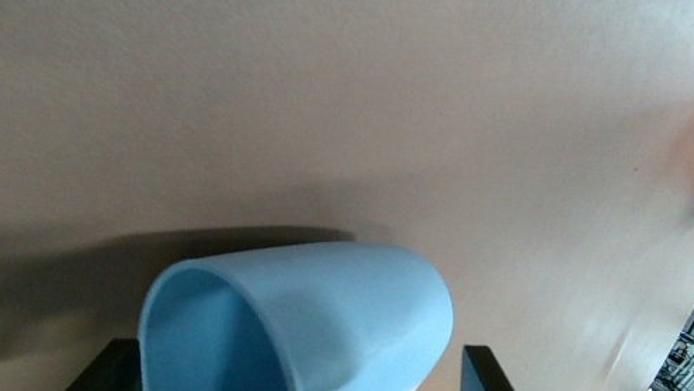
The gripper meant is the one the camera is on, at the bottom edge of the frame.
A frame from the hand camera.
[request] how far from the light blue cup are the gripper tips right now
Give it in mm.
[reply] I'd put it at 35 millimetres.
